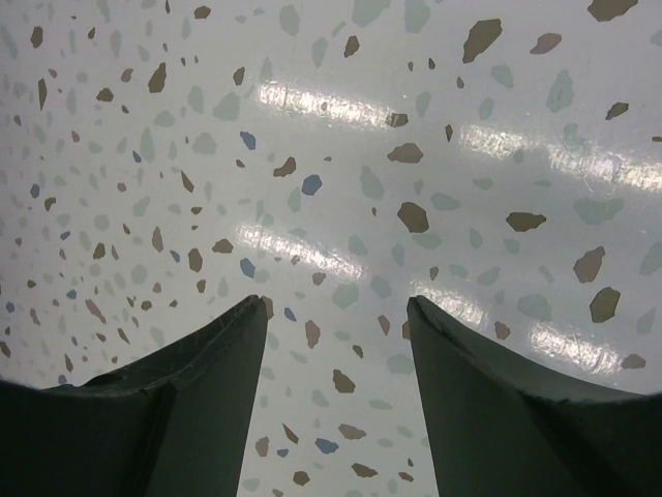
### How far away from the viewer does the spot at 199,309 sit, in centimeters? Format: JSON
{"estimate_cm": 32.9}

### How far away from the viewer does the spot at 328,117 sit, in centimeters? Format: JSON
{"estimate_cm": 25.6}

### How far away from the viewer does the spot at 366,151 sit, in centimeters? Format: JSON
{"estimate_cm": 25.0}

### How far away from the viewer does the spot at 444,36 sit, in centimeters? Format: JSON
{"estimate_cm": 22.1}

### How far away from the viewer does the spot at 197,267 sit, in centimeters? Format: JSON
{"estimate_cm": 32.1}

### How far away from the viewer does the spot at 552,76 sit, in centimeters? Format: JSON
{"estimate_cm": 20.5}

